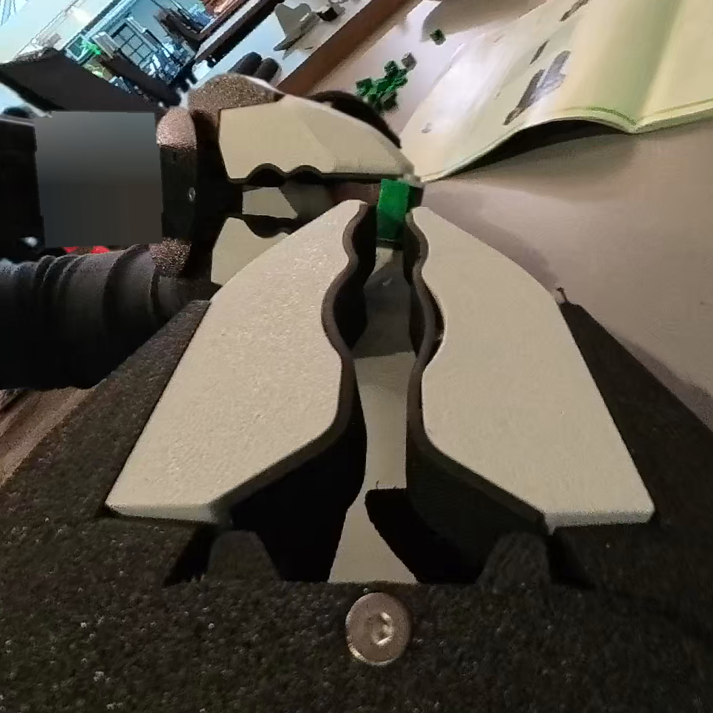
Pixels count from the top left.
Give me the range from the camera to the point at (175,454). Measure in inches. About 2.9 inches.
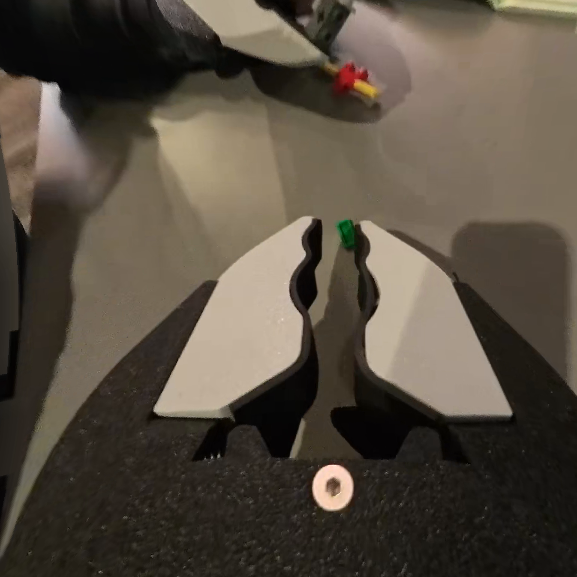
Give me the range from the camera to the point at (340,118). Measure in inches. About 8.1 inches.
